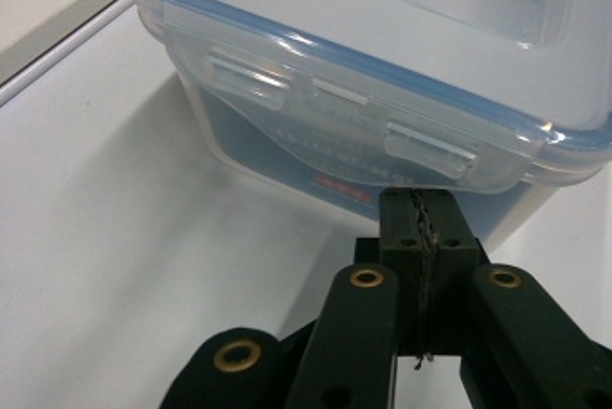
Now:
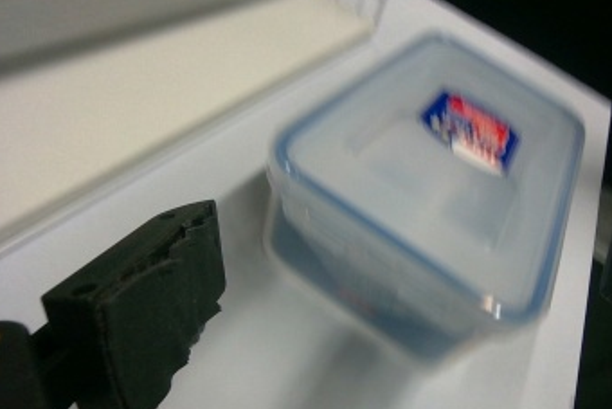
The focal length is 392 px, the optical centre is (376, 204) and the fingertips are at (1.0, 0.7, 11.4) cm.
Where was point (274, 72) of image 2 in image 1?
out of view
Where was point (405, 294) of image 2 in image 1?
[399, 143]
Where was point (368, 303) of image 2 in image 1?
[358, 182]
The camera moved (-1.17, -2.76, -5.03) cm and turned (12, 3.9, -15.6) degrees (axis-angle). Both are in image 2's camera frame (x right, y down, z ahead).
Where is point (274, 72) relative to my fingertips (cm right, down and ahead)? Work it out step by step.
Same point in image 1: out of view, so can't triangulate
Estimated depth ≈ 27.0 cm
Right of the camera = (x - centre x) × depth / focal length = (274 - 376) × 27.0 / 392 = -7.0 cm
Down from the camera = (y - centre y) × depth / focal length = (72 - 204) × 27.0 / 392 = -9.1 cm
From the fingertips = (right, down, depth) - fingertips = (-7.0, -9.1, 27.0) - (1.0, 0.7, 11.4) = (-8.0, -9.8, 15.6) cm
Between the fingers? no
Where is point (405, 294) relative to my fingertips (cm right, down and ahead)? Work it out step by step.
Same point in image 1: (399, 143)
Lens distortion: small
Corrected for the turn = (399, 143) rotated by (-12, -3.9, 15.6) degrees = (377, 229)
Parallax in y = 229 - 294 = -65 px
Pixels from centre = 229 - 204 = 25 px
Depth = (focal length × move down - pixels from centre × move ahead) / parallax = (392 × (-2.76) - 25 × (-5.03)) / (-65) = (-1081.92 - (-125.75)) / (-65) = -956.17 / (-65) = 14.7 cm
Right of the camera = (x - centre x) × depth / focal length = (405 - 376) × 14.7 / 392 = 1.1 cm
Down from the camera = (y - centre y) × depth / focal length = (294 - 204) × 14.7 / 392 = 3.4 cm
From the fingertips = (right, down, depth) - fingertips = (1.1, 3.4, 14.7) - (1.0, 0.7, 11.4) = (0.1, 2.7, 3.3) cm
Between the fingers? no
